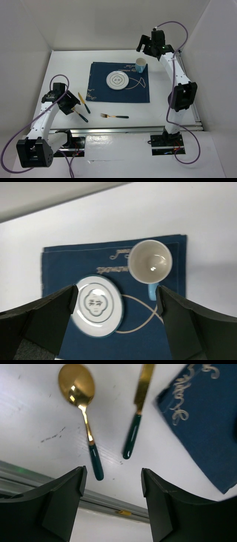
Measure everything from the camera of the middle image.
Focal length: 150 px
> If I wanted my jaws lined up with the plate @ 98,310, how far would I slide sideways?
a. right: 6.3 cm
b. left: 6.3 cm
b
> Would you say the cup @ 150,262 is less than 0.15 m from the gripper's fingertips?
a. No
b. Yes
a
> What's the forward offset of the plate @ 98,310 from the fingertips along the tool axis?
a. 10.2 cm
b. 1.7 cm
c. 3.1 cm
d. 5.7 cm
a
